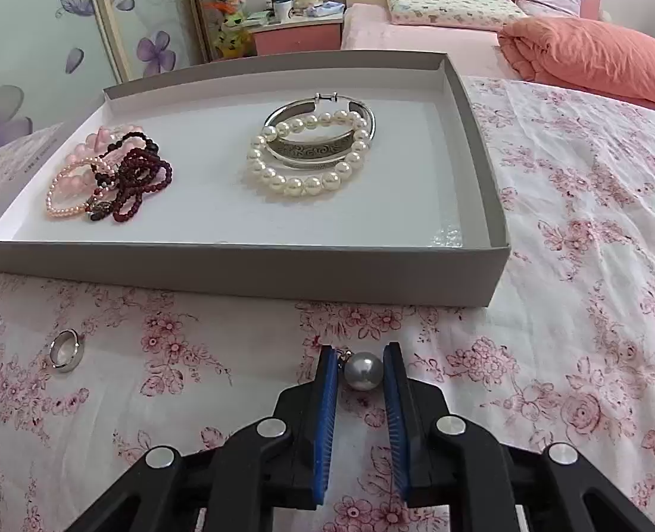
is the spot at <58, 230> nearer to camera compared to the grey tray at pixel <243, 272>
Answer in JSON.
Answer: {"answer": false}
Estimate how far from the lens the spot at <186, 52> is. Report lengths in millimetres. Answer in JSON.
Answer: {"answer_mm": 1725}
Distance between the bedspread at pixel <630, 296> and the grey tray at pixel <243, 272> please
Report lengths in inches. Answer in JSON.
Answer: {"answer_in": 6.8}
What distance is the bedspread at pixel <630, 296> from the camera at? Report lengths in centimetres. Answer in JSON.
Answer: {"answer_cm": 12.9}
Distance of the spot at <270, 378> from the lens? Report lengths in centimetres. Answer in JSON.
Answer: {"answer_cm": 13.0}
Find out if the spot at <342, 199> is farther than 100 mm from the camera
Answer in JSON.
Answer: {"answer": true}
